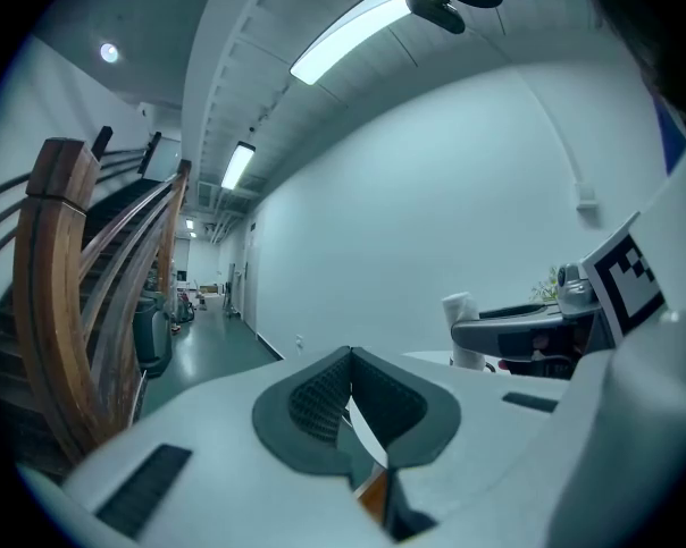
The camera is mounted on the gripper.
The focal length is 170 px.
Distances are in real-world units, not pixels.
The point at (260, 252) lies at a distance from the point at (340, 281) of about 173.9 cm.
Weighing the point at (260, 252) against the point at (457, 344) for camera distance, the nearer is the point at (457, 344).
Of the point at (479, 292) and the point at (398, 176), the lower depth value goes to the point at (479, 292).
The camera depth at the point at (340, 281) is 114.1 cm.
